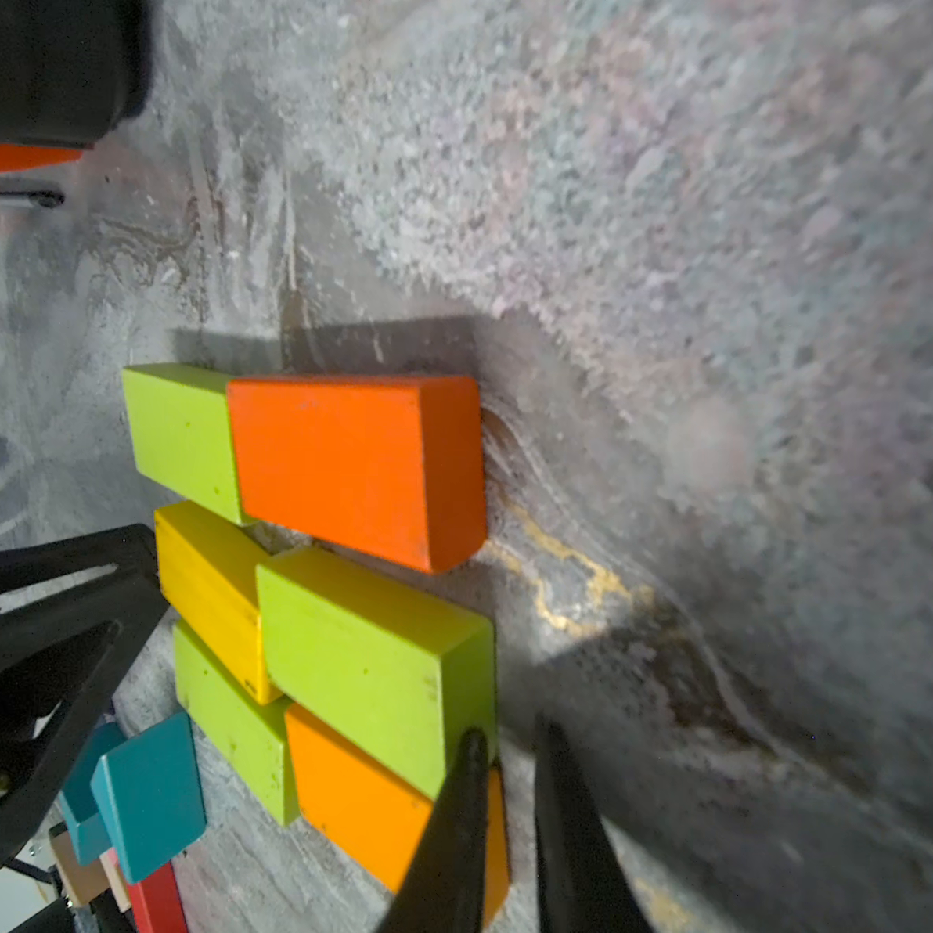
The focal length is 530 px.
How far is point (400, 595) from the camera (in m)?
0.104
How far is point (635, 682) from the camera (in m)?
0.083
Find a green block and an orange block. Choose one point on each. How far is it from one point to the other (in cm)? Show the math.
Green block: pixel (376, 653), depth ≈ 9.5 cm
Orange block: pixel (361, 455), depth ≈ 8.6 cm
Gap in the image plane ≈ 3.3 cm
Depth gap = 9.5 − 8.6 = 0.9 cm
Distance = √(gap in the image plane² + depth gap²) = √(3.3² + 0.9²) = 3.4 cm
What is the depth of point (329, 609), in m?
0.101
